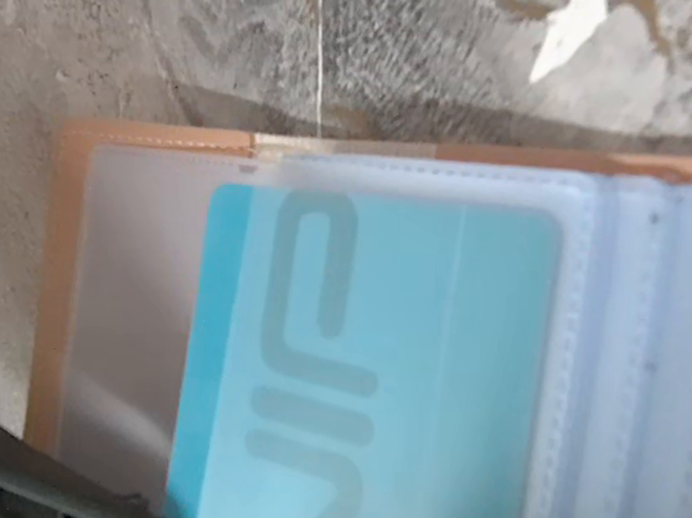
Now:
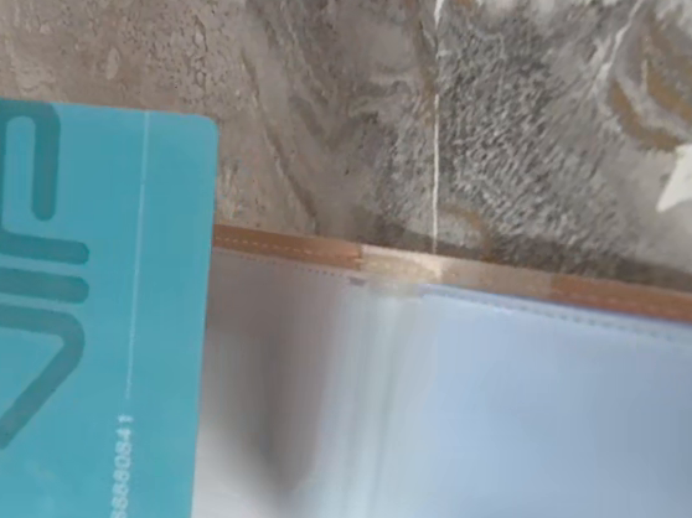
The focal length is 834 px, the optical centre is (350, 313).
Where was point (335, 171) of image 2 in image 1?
[224, 87]
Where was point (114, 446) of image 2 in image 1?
moved
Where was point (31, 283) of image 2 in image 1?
moved
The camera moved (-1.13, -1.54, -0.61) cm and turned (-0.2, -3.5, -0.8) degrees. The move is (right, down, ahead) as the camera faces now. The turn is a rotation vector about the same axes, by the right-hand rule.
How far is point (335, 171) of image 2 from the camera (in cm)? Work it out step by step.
In image 1: (224, 87)
Lens distortion: small, but non-square pixels can throw off triangulation
Depth by eye ≈ 17.5 cm
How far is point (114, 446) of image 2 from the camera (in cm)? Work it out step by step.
In image 1: it moved, so can't triangulate
Depth by eye ≈ 12.9 cm
